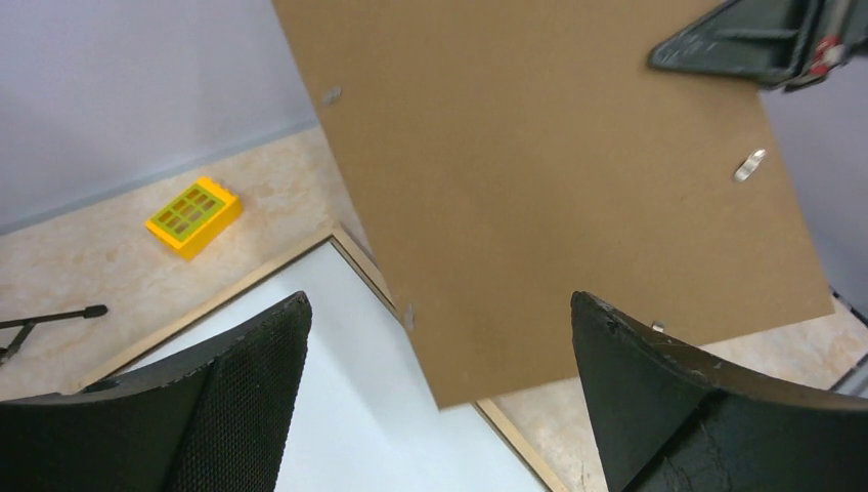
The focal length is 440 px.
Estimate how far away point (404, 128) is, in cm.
35.5
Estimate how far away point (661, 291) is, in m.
0.314
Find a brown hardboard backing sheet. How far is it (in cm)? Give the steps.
Location: (537, 158)
Edges: (355, 205), (760, 106)
Apparent size = √((760 − 355)² + (205 − 106)²) = 417 px
Actual size ≈ 30.0 cm
Distance = focal length × actual size / apparent size = 440 × 30.0 / 417 = 31.7 cm
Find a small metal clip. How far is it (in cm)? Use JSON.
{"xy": [745, 169], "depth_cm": 28.9}
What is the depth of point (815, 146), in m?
0.637
